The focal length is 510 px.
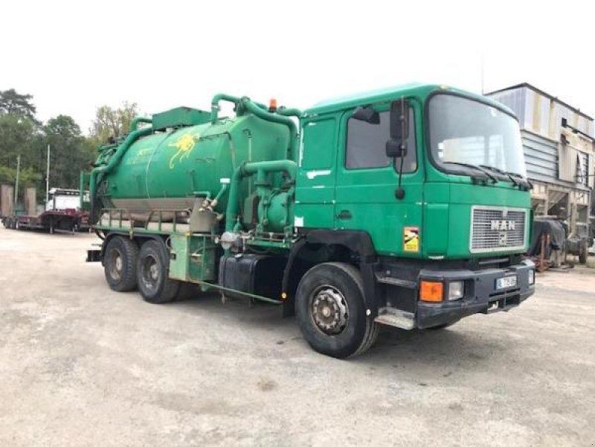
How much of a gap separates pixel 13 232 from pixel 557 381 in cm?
2937

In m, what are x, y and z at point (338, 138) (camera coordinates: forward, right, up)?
(5.57, 0.44, 0.92)

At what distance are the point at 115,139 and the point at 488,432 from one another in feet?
31.0

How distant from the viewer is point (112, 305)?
8.16 m

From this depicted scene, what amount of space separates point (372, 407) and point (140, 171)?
666cm

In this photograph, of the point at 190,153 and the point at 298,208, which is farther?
the point at 190,153

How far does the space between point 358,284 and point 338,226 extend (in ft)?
2.33

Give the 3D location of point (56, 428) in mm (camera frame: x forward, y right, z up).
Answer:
(3717, -1760, -1488)

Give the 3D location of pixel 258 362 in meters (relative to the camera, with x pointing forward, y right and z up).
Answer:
(5.34, -0.41, -1.45)

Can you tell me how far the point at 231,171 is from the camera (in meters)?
7.59

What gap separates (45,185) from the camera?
151ft

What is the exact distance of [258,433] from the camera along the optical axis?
12.1 feet

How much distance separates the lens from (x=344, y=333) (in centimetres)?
531

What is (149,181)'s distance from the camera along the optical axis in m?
9.03

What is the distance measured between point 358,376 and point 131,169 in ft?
21.2

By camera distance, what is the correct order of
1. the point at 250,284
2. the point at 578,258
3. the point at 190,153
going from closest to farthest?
the point at 250,284 → the point at 190,153 → the point at 578,258

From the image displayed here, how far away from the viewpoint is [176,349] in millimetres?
5754

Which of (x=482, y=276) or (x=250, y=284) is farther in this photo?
(x=250, y=284)

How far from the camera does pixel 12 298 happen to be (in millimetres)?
8617

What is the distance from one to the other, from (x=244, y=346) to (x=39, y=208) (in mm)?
31074

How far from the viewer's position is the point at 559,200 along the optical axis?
60.3 feet

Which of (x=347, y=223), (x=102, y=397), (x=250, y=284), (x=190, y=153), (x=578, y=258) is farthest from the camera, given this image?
(x=578, y=258)
